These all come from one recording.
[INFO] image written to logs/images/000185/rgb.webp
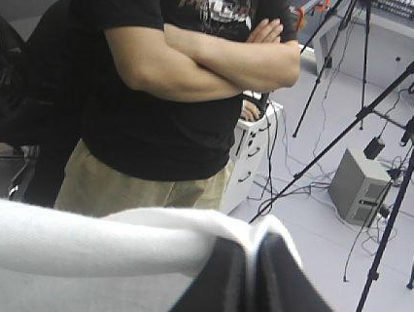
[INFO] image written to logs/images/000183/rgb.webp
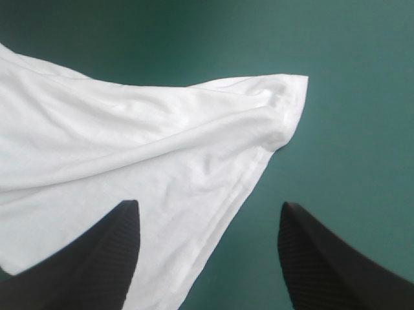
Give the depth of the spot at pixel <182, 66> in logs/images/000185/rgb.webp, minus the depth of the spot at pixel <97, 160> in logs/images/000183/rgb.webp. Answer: 0.507 metres
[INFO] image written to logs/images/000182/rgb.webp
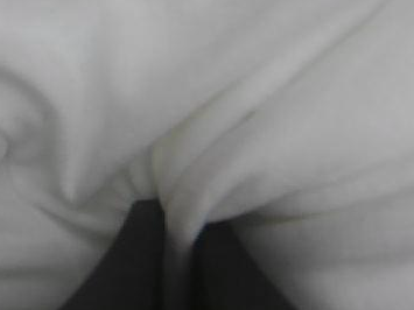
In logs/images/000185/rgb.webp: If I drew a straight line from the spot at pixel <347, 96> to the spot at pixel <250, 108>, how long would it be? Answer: 2.608 metres
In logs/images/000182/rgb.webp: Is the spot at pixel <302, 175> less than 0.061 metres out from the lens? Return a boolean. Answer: false
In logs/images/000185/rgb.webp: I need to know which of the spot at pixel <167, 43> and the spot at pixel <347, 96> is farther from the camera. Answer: the spot at pixel <347, 96>
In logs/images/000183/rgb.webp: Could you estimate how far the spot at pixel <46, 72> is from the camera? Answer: 0.388 metres
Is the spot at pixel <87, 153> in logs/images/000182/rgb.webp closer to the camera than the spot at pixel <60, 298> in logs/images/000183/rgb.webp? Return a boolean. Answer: false
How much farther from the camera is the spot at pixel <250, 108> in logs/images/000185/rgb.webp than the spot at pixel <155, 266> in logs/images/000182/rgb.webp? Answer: 2.074 metres
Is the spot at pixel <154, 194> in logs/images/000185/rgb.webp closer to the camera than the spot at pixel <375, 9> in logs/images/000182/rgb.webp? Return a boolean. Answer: false
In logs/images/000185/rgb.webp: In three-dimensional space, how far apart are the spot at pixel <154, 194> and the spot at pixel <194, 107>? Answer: 0.245 metres
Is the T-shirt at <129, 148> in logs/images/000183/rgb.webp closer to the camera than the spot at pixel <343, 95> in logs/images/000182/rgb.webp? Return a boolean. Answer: false
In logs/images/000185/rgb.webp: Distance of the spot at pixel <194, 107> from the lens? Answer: 1.052 metres
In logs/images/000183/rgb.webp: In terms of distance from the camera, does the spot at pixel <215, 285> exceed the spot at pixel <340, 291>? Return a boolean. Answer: true
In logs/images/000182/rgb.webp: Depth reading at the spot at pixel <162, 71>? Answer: 0.110 metres
